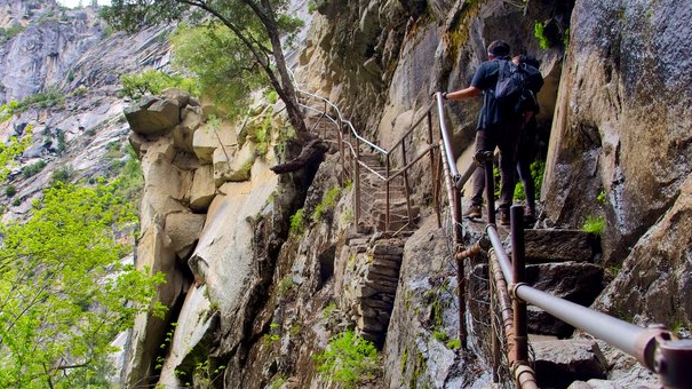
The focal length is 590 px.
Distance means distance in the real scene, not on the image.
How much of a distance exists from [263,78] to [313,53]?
8.03 feet

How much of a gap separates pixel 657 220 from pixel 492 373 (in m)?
1.48

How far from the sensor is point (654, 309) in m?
3.49

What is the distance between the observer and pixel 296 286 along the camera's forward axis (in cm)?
1061

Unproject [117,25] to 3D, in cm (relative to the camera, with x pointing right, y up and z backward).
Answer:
(-543, 399, -1376)

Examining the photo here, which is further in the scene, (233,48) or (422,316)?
(233,48)

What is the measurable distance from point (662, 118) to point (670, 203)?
56 centimetres

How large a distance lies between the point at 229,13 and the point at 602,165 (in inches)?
465

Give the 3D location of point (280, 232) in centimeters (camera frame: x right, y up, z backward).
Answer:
(-149, -86, -1316)

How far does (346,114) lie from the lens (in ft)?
48.9

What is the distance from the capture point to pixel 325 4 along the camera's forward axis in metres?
14.9

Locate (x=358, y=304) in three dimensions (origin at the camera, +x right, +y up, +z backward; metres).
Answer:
(0.13, -1.31, -6.99)

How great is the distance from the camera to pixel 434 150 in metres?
6.23

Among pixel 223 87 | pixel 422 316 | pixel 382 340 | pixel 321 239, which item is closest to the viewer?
pixel 422 316

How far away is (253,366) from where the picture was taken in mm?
10802

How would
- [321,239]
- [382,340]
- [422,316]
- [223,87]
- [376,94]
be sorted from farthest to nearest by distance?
[223,87] → [376,94] → [321,239] → [382,340] → [422,316]

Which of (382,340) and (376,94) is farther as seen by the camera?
(376,94)

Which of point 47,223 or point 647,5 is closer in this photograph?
point 647,5

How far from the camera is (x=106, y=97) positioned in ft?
188

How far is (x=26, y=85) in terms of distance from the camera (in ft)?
216

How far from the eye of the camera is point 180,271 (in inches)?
730

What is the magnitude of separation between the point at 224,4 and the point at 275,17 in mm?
1338

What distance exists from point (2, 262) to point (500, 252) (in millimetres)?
10603
